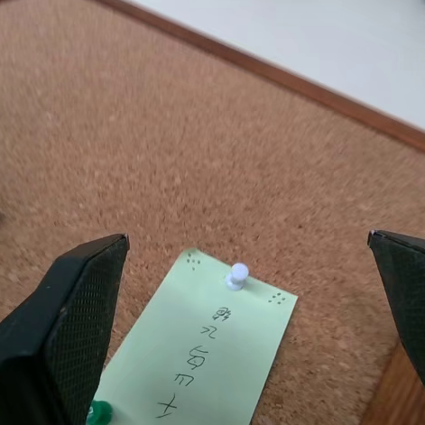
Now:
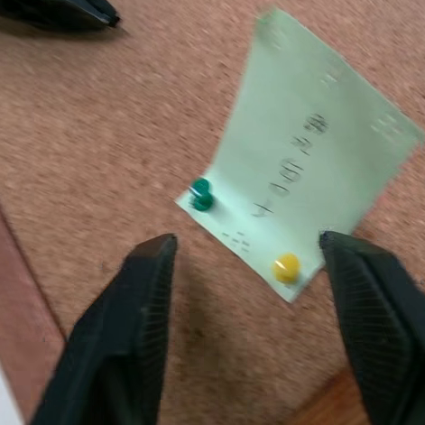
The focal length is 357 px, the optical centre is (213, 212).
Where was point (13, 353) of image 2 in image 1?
out of view
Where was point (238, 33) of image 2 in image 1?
[114, 201]
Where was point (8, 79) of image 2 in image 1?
out of view
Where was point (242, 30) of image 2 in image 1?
[118, 196]
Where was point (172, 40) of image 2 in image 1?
[47, 223]
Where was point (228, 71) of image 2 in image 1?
hidden
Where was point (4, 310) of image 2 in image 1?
out of view
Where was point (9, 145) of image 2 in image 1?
out of view
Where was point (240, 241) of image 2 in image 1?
out of view
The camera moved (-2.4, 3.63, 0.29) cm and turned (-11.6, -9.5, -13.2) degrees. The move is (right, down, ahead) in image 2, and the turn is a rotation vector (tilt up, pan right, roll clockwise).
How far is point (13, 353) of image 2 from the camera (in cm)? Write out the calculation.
In image 1: out of view, so can't triangulate
Depth by eye ≈ 10.1 cm
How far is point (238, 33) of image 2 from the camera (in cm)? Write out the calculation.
In image 1: (114, 201)
Lens distortion: small
Corrected for the turn = (114, 201) rotated by (11.6, 9.5, 13.2) degrees = (186, 113)
Parallax in y = 113 - 33 = 80 px
Pixels from centre = 113 - 212 = -99 px
Depth = (focal length * move down - pixels from centre * move ahead) / parallax = (357 * 3.63 - (-99) * 0.29) / 80 = (1295.91 - (-28.71)) / 80 = 1324.62 / 80 = 16.6 cm
